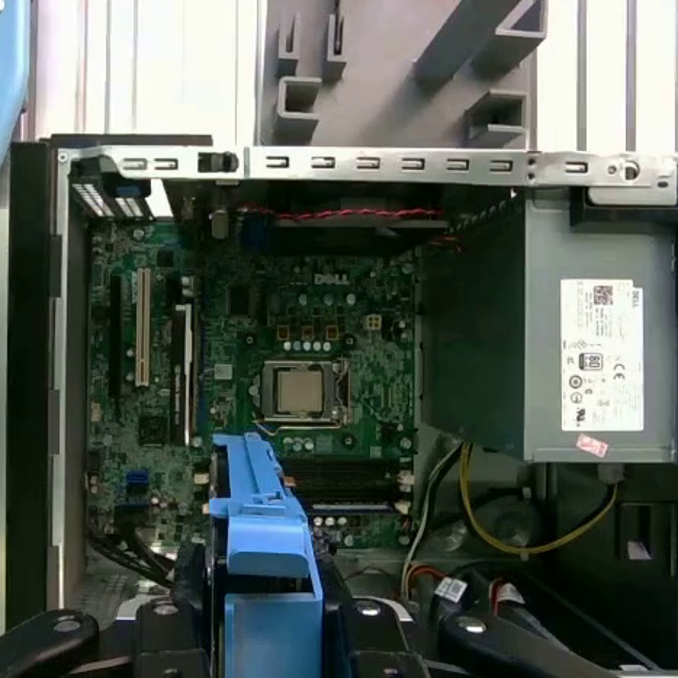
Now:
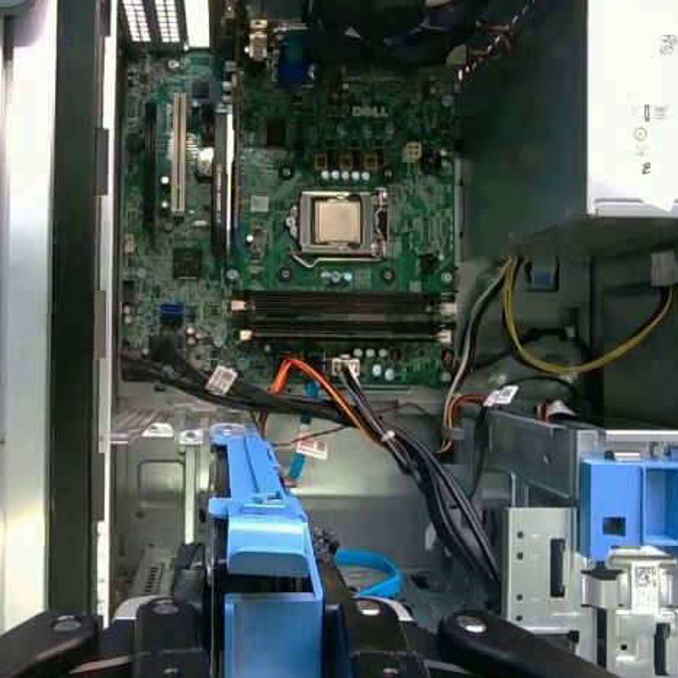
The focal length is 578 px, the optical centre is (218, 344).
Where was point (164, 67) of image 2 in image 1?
[130, 236]
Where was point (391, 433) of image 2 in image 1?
hidden
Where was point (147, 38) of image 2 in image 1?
[111, 214]
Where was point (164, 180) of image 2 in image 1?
[130, 349]
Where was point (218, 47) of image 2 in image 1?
[182, 218]
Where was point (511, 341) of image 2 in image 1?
[467, 516]
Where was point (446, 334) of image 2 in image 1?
[404, 505]
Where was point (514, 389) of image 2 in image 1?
[463, 586]
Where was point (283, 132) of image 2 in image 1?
[247, 300]
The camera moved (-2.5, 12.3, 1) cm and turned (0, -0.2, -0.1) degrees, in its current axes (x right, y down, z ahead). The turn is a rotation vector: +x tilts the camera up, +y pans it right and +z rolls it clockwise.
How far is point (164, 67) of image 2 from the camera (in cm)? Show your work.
Match in image 1: (130, 236)
Lens distortion: small
Corrected for the turn = (130, 236) rotated by (0, 0.2, 0.1) degrees = (132, 236)
Parallax in y = 236 - 67 = 169 px
Pixels from centre = 236 - 344 = -108 px
Depth = (focal length * move down - pixels from centre * move ahead) / parallax = (578 * 12.3 - (-108) * 1) / 169 = (7109.4 - (-108)) / 169 = 7217.4 / 169 = 42.7 cm
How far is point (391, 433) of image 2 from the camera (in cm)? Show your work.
Match in image 1: hidden, so can't triangulate
Depth ~ 36.4 cm
